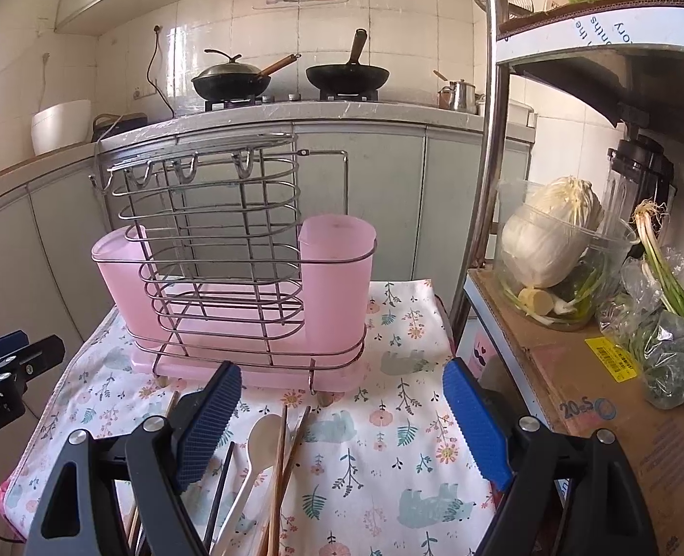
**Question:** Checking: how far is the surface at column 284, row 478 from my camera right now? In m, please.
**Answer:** 0.206 meters, roughly.

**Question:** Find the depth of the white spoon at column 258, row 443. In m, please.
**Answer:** 0.224 meters or so.

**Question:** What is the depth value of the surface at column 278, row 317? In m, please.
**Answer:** About 0.345 meters.

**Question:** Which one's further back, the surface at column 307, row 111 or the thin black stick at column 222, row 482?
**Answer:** The more distant is the surface at column 307, row 111.

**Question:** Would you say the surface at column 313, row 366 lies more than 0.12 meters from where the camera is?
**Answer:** yep

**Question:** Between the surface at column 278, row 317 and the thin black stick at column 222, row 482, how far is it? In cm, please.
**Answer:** I'd say 19.6 centimeters.

